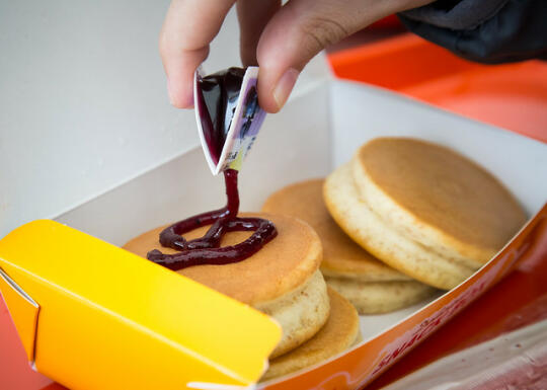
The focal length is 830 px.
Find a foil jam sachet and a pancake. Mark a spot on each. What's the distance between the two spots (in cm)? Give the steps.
Foil jam sachet: pixel (227, 115), depth ≈ 31.0 cm
Pancake: pixel (265, 276), depth ≈ 29.3 cm
Gap across the image ≈ 6.0 cm
Depth gap = 31.0 - 29.3 = 1.7 cm
Straight-line distance = √(gap across the image² + depth gap²) = √(6.0² + 1.7²) = 6.2 cm
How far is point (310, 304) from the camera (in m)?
0.308
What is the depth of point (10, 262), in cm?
28.7
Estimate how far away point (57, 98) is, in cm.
34.0
